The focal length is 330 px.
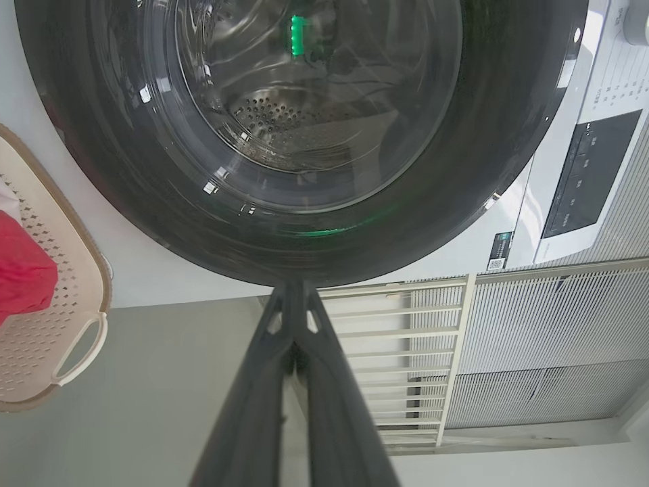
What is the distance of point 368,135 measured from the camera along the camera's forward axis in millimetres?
372

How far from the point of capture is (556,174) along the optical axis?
38.9 centimetres

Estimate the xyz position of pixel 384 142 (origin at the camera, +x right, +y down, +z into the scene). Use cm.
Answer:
(6.5, -11.0, 36.5)

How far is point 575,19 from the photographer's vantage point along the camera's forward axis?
246mm

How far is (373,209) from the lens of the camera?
382 mm

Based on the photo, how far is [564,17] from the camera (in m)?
0.25

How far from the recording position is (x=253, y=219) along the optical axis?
1.292ft

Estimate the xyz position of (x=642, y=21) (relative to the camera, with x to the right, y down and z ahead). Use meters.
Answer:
(0.273, -0.191, 0.283)

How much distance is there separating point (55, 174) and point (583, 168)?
0.61 m

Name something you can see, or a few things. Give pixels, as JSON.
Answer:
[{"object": "door", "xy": [301, 134]}]

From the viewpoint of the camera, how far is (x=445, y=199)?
0.36 meters

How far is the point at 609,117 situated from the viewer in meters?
0.35

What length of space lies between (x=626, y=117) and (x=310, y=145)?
330 millimetres

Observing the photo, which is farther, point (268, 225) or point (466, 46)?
point (268, 225)

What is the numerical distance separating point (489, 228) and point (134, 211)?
1.402ft

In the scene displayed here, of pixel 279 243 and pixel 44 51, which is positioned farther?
pixel 279 243

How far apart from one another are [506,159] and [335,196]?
17.3 cm
